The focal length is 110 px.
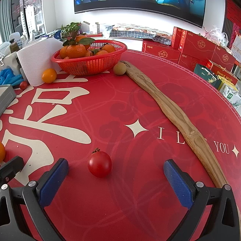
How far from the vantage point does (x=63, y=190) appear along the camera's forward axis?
0.286 feet

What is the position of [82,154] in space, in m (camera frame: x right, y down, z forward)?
(-0.041, 0.037, 0.114)

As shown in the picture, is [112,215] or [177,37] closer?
[112,215]

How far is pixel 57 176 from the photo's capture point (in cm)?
7.8

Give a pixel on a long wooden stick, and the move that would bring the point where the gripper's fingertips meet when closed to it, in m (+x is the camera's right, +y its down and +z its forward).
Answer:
(175, 115), offset (0.081, -0.052, 0.018)

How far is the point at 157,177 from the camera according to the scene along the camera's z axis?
0.10 meters

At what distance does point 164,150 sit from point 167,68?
9.39 inches

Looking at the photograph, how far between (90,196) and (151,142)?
8.9 cm

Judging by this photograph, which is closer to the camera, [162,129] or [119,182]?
[119,182]

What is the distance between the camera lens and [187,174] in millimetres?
75

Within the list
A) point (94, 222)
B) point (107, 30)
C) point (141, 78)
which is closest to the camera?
point (94, 222)

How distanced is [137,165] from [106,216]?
0.201 feet

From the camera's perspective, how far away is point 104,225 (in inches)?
2.75

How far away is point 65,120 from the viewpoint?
142 mm

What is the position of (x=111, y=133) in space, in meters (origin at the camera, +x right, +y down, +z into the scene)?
(-0.010, 0.015, 0.133)

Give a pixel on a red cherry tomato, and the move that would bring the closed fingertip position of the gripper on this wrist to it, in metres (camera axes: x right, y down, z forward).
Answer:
(99, 163), offset (-0.013, -0.007, -0.035)

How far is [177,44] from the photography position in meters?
0.99

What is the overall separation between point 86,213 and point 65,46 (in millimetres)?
301

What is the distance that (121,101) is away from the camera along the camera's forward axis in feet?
0.55
